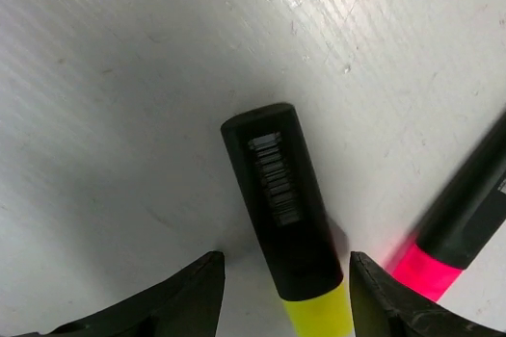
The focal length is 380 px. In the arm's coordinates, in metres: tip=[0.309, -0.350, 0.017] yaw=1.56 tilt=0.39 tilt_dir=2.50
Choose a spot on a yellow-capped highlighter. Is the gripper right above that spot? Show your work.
Yellow-capped highlighter: pixel (286, 213)
Spot straight below the gripper: (284, 258)
Error right in the picture ≈ 0.000 m
Error up in the picture ≈ 0.025 m
Picture right, in the arm's axes = (cos(yaw), sin(yaw)) = (cos(1.56), sin(1.56)) = (0.011, 1.000)
Picture up, in the arm's axes = (-sin(yaw), cos(yaw)) = (-1.000, 0.011)
Move = error right · picture right + error up · picture up = 0.000 · (0.011, 1.000) + 0.025 · (-1.000, 0.011) = (-0.025, 0.000) m
Goal = tip + move = (0.309, -0.350) + (-0.025, 0.000) = (0.284, -0.350) m
Distance to move = √((-0.025)² + 0.000²) = 0.025 m
Lined up (within 0.02 m)? 0.025 ≥ 0.02, so no
